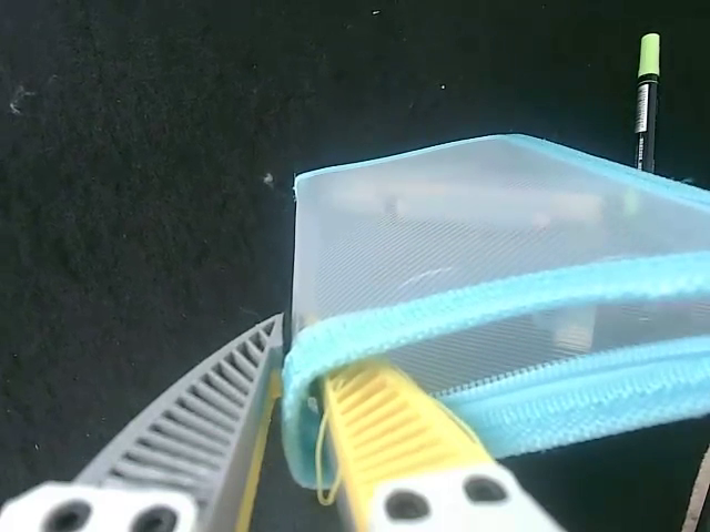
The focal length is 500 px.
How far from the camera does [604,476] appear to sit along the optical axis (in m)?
0.272

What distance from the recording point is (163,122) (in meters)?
0.218

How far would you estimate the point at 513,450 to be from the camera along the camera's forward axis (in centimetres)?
10.3

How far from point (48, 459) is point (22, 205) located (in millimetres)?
136

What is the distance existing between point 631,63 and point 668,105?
0.027 meters

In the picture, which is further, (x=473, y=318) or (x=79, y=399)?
(x=79, y=399)

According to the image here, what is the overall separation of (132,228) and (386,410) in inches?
6.93

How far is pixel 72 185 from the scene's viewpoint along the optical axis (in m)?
0.222

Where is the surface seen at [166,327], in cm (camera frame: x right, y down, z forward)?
(-8.4, 3.3, 24.4)

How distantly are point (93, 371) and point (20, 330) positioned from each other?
0.126 ft

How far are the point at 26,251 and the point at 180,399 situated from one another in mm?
177

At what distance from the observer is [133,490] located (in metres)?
0.074

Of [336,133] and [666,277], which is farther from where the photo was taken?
[336,133]

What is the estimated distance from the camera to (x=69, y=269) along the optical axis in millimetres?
233

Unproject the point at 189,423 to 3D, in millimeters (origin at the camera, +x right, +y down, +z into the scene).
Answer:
(-27, 29, 90)

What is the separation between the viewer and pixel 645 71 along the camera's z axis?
225 millimetres

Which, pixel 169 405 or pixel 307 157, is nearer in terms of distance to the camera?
pixel 169 405

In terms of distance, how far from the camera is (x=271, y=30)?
0.699ft

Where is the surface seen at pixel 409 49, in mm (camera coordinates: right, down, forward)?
(29, -91, 218)

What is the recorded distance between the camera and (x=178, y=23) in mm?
209

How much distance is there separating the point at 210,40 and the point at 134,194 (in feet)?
0.242
